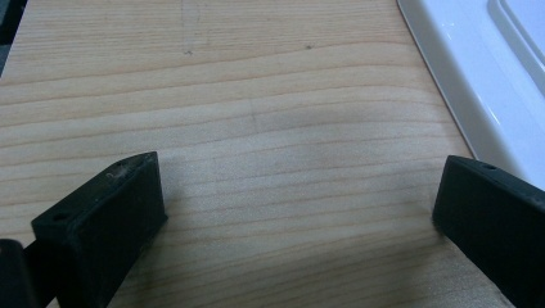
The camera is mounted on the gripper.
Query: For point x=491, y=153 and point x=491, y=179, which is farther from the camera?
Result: point x=491, y=153
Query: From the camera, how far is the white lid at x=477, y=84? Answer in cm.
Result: 10.8
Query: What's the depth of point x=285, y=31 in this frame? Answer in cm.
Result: 13.3
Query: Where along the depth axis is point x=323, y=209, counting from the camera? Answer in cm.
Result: 9.7
